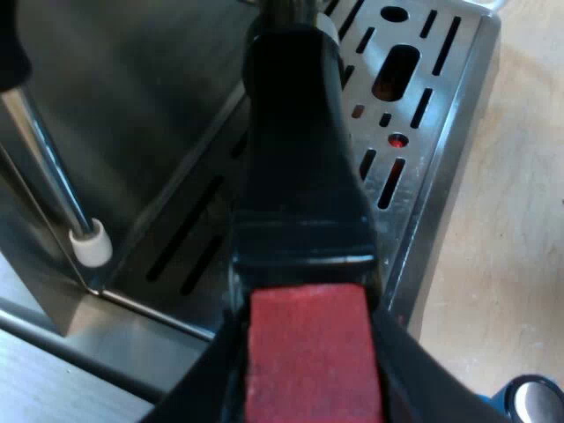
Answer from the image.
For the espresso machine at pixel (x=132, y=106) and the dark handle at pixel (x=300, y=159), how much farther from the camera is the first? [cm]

10.3 cm

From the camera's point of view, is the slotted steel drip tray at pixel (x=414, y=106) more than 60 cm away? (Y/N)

N

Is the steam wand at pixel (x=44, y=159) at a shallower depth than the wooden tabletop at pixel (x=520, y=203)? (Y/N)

Y

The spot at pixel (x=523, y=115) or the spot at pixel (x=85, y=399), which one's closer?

the spot at pixel (x=85, y=399)

